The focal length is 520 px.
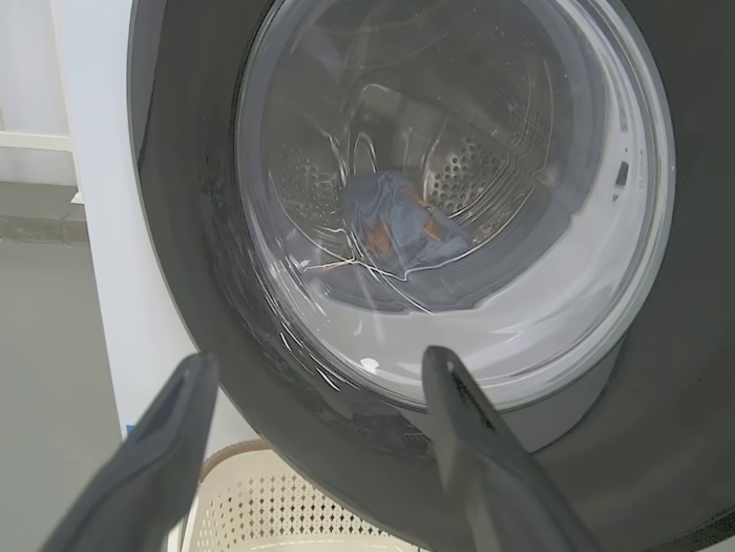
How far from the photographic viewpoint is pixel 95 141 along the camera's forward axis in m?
0.404

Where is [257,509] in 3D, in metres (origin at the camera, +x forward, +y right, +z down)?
(0.569, -0.124, 0.263)

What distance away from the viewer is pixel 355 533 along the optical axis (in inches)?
23.47

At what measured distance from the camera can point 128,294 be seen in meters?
0.467

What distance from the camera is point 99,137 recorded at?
0.402 meters

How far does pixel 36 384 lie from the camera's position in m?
0.760

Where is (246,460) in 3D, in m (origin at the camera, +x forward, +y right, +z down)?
(0.542, -0.131, 0.198)

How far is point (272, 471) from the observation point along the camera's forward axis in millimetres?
555

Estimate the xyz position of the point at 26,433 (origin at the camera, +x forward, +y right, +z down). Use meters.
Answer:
(0.672, -0.472, 0.220)

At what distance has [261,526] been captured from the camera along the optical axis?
0.576m

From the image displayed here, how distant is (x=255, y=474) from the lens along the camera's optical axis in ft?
1.813

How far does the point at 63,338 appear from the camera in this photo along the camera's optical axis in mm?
866
